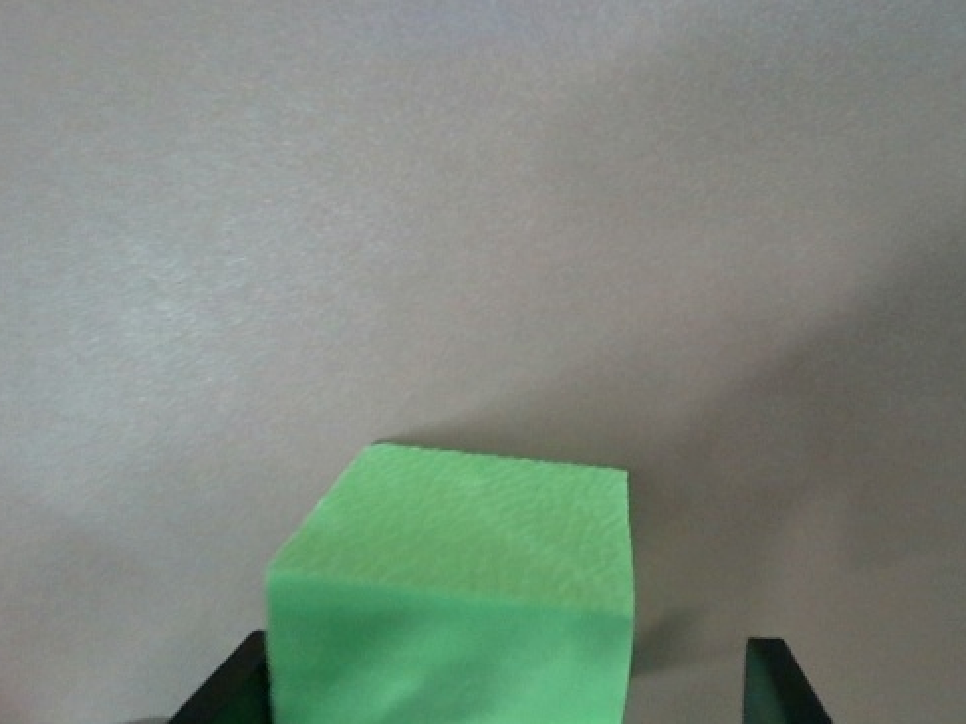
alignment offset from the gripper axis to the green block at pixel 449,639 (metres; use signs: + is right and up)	[-0.008, +0.026]
